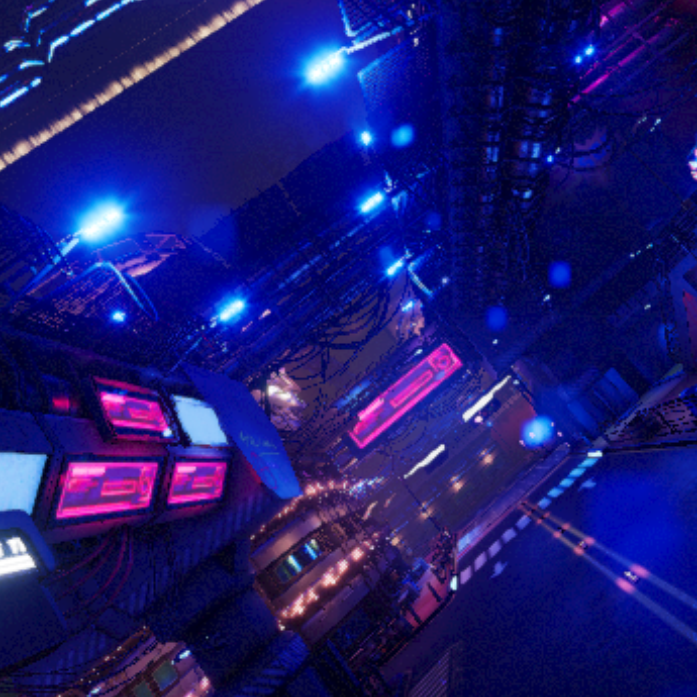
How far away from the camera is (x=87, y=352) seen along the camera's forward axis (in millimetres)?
18004

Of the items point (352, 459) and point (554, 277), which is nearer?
point (554, 277)

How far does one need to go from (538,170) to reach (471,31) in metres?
8.49

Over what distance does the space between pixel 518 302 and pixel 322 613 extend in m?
21.8

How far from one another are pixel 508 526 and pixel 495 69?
3086cm

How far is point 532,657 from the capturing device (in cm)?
1607

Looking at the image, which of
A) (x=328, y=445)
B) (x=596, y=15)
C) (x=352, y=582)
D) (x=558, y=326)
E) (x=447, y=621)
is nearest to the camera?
(x=596, y=15)

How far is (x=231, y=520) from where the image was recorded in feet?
77.1

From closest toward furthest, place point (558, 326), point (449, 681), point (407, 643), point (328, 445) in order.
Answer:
point (449, 681)
point (407, 643)
point (558, 326)
point (328, 445)

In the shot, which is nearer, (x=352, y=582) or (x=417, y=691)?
(x=417, y=691)

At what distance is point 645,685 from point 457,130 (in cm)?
1535

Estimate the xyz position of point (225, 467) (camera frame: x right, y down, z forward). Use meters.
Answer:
(-3.80, 3.72, 23.01)

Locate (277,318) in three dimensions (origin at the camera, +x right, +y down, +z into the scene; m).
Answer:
(-3.36, -1.76, 34.33)

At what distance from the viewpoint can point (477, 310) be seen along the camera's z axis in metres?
42.8

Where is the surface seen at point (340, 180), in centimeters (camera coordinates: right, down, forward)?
(-29, -873, 3294)

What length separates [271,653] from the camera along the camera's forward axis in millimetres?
23236

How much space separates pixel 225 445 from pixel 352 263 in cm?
1480

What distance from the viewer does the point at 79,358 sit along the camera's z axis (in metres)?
17.7

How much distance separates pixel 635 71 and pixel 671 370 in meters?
18.8

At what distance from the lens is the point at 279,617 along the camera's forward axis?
37.4 meters

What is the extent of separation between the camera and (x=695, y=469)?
18.0 meters

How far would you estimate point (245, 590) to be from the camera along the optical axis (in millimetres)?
25402
